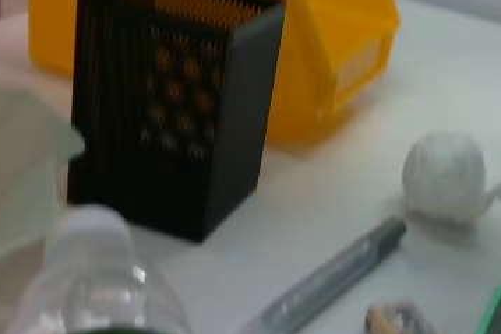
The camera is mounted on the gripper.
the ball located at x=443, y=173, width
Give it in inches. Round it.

2in

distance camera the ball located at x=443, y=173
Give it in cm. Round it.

45cm

